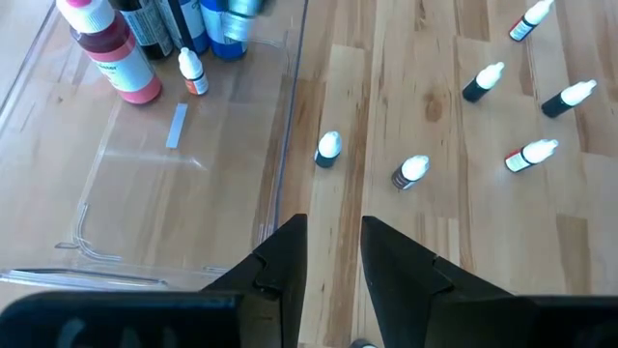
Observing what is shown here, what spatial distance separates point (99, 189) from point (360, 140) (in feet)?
0.743

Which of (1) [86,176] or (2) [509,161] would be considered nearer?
(1) [86,176]

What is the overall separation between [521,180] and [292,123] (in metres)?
0.226

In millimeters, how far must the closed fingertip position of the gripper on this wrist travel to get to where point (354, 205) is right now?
164

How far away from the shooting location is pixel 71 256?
23.3 cm

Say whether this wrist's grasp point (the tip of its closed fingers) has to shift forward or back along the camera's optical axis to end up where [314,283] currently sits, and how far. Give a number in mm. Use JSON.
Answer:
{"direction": "forward", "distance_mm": 136}

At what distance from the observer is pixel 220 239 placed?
0.819 feet

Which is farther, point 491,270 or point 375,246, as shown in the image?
point 491,270

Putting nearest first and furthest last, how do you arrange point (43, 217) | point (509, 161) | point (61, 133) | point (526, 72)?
point (43, 217) < point (61, 133) < point (509, 161) < point (526, 72)

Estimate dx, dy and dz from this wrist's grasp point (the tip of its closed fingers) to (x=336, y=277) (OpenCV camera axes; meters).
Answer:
(0.010, 0.061, 0.140)

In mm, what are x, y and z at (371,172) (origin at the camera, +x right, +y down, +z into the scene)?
(54, -4, 283)

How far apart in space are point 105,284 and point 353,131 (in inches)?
9.35

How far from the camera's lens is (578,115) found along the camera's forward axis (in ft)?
1.082

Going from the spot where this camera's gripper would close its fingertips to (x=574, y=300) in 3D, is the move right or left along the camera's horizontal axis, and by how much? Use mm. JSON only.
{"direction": "right", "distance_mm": 21}

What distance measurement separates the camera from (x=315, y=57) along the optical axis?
319 mm

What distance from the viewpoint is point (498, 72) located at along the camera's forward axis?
11.22 inches

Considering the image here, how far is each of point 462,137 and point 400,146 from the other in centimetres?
6.6

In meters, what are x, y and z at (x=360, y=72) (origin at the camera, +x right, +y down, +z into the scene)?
(0.051, -0.107, 0.319)

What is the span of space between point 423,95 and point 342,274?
0.643 ft

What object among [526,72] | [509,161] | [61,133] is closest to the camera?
[61,133]

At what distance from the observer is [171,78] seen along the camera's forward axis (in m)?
0.293

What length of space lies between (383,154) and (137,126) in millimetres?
222

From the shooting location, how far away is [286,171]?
0.901 feet

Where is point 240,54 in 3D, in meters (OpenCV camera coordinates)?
(-0.069, -0.120, 0.307)

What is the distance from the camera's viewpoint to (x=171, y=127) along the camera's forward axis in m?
0.277

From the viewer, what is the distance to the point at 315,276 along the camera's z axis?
24.7 centimetres
